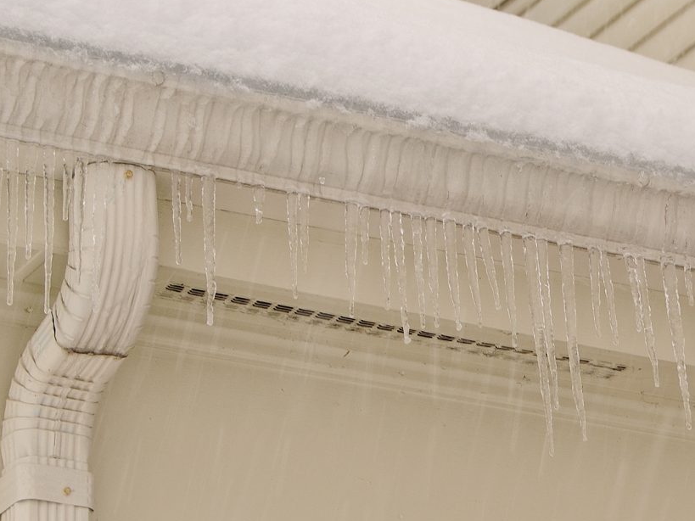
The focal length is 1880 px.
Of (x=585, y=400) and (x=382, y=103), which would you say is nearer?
(x=382, y=103)

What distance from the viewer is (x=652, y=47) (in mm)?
5270

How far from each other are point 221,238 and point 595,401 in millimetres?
721

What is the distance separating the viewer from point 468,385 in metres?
2.73

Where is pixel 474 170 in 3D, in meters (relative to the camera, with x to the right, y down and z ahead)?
(0.16, -0.11, 2.36)

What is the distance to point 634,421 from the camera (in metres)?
2.86

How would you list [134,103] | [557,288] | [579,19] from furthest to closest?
[579,19], [557,288], [134,103]

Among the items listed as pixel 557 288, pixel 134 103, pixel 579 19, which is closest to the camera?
pixel 134 103

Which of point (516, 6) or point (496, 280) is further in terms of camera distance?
point (516, 6)

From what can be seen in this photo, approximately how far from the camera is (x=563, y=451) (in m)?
2.80

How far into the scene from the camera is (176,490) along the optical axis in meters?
2.51

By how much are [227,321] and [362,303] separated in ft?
0.62

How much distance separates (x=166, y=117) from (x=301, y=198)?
21 cm

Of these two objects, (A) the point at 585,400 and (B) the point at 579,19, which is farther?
(B) the point at 579,19

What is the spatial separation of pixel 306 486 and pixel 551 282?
0.43 m

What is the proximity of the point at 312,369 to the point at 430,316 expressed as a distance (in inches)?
8.6

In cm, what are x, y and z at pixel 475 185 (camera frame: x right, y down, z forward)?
(16, -9, 236)

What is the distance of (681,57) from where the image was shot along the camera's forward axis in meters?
5.13

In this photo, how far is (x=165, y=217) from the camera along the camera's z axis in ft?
7.69

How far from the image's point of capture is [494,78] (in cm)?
246

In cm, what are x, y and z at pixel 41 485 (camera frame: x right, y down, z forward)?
(-37, 27, 233)

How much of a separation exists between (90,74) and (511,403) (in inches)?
35.7

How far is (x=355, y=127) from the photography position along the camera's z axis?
2.29 m
